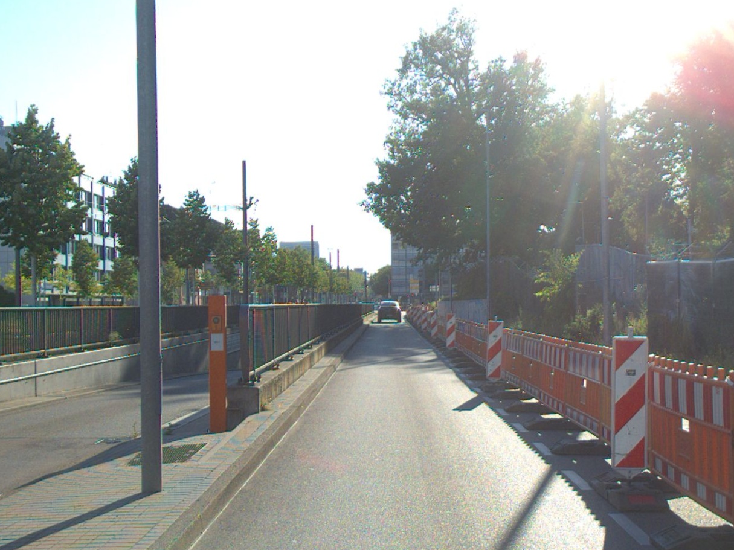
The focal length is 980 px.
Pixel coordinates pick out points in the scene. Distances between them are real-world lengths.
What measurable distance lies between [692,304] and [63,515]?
16.8 m

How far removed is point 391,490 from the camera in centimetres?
811

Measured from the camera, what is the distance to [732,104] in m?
50.7

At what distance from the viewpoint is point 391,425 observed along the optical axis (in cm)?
1259

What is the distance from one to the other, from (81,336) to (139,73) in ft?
55.5

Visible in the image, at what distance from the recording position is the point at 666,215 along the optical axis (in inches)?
2064

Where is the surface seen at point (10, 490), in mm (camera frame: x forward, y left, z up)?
(8758, 3141, -1814)

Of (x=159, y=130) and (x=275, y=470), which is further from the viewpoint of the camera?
(x=275, y=470)

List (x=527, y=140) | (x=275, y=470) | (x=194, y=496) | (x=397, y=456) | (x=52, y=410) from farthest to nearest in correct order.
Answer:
(x=527, y=140) > (x=52, y=410) > (x=397, y=456) > (x=275, y=470) > (x=194, y=496)

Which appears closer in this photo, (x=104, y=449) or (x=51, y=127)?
(x=104, y=449)

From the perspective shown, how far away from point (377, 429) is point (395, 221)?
60.5 metres

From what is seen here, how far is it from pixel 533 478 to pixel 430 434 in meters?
3.12

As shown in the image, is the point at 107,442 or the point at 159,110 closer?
the point at 159,110

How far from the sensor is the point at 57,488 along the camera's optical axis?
309 inches

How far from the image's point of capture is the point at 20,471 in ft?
32.4

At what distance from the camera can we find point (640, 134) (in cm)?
5572

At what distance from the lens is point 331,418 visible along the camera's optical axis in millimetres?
13262

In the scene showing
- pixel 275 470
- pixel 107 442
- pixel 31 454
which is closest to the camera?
pixel 275 470

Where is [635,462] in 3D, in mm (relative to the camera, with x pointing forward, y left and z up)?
(7901, -2207, -1477)

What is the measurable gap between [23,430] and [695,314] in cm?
1376

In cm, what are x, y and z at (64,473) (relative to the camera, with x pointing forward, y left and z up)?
(874, 266, -167)

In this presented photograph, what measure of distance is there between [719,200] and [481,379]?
3506 centimetres

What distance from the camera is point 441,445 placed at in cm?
1079
